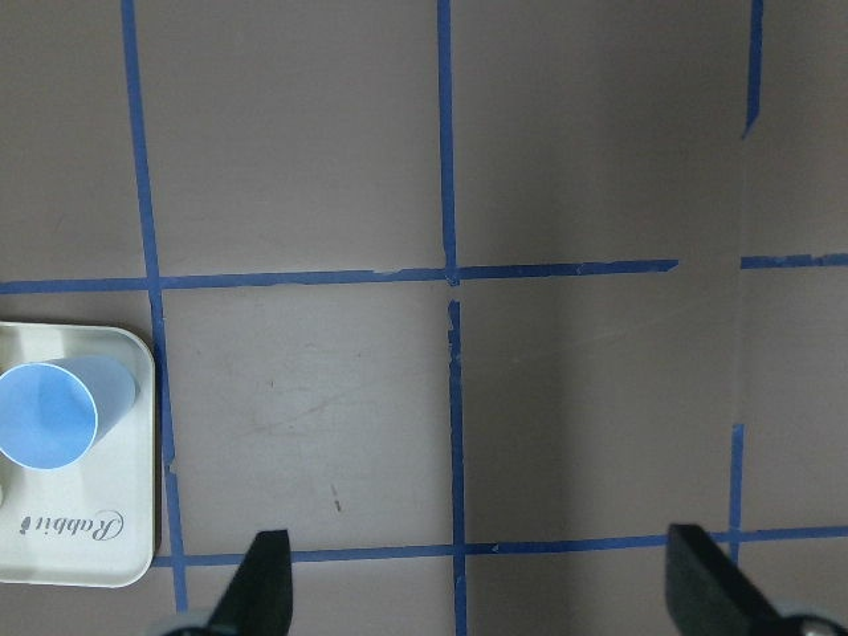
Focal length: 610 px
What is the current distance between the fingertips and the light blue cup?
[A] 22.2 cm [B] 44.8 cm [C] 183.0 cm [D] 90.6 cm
[B]
